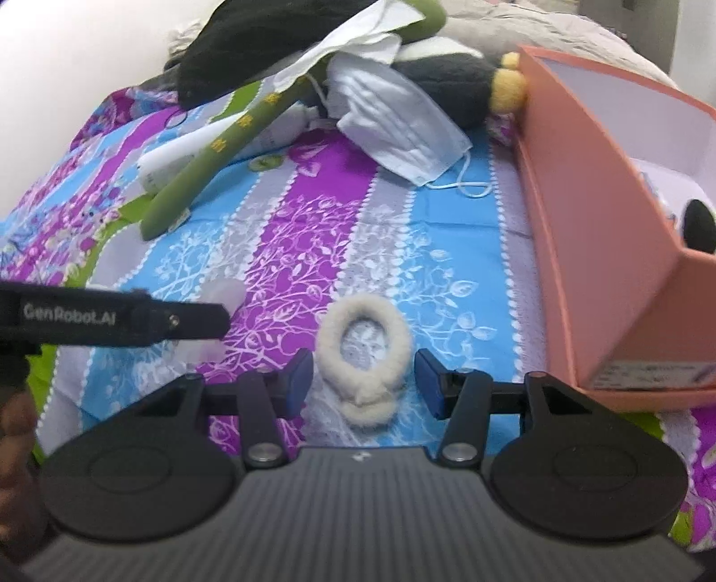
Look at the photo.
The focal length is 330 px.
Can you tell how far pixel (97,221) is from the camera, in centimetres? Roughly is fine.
30 centimetres
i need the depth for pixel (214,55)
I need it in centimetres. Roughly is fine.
48 centimetres
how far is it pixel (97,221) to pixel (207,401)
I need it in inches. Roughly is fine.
14 inches
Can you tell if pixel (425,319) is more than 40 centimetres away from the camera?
no
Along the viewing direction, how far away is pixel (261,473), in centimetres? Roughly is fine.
5 centimetres
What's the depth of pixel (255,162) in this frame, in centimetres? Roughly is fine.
35 centimetres
